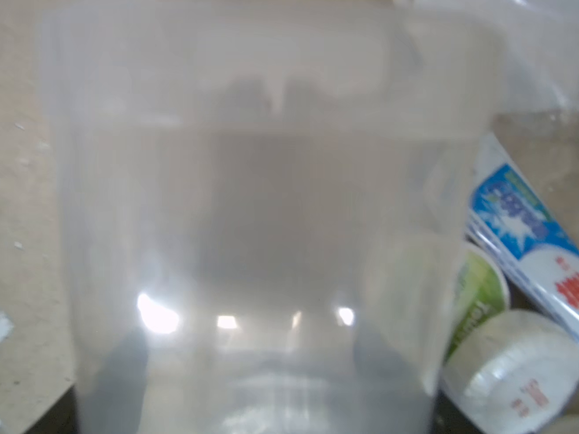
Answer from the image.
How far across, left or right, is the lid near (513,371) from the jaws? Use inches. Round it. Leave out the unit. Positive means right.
+4
